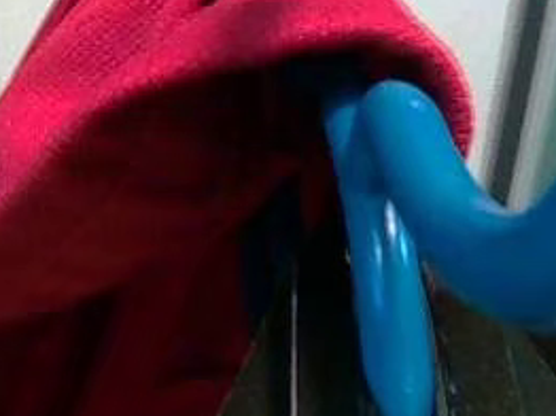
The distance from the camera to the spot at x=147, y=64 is 0.09 meters.
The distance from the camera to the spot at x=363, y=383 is 0.07 meters.
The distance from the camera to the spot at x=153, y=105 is 0.09 meters.
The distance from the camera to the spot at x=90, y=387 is 0.13 meters.
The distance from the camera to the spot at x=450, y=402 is 0.07 meters.
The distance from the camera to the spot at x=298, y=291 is 0.08 meters.
